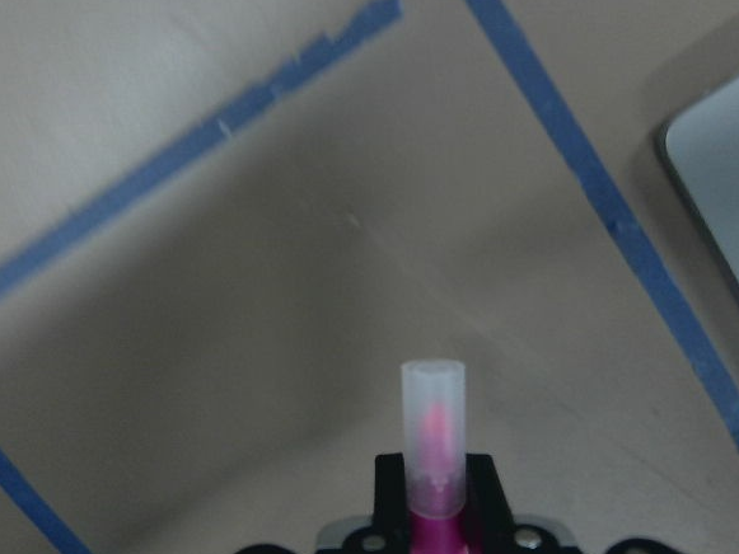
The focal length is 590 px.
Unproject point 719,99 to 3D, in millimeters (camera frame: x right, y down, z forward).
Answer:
(106, -54, 174)

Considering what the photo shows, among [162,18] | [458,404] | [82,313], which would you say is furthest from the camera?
[82,313]

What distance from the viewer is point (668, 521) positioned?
21.1cm

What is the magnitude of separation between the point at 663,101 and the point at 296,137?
0.113m

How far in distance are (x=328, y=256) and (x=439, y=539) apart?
96 mm

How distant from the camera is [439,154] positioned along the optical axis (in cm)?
18.5

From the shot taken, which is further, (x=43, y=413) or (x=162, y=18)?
(x=43, y=413)

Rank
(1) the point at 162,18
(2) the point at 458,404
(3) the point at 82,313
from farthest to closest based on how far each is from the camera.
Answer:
1. (3) the point at 82,313
2. (1) the point at 162,18
3. (2) the point at 458,404

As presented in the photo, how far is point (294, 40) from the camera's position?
0.588ft

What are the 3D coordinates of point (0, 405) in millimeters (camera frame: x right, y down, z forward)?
(-132, 46, 214)

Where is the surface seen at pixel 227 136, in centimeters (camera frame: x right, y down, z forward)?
(-4.5, -4.4, 18.7)

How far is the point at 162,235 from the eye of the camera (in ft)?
0.644

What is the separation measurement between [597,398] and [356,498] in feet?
0.306

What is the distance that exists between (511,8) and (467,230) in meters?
0.068

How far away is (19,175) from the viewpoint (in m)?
0.194

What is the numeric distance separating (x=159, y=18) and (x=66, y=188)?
0.062 m

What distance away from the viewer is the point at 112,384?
210mm

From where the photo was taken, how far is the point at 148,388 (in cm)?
21.0

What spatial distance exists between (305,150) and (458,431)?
10.0cm

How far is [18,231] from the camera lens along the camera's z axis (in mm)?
198

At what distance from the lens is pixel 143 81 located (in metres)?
0.185

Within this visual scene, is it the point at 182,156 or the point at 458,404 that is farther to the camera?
the point at 182,156
